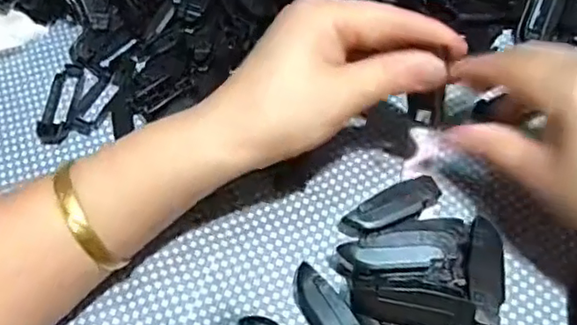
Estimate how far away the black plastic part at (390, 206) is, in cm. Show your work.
Opposite edges: (340, 230), (438, 186)
Physical size: about 5.7 cm
Size in pixels = sqrt((438 - 340)^2 + (230 - 186)^2) = 107 px
Focal length: about 570 px
Distance = focal length * physical size / size in pixels = 570 * 5.7 / 107 = 30.4 cm
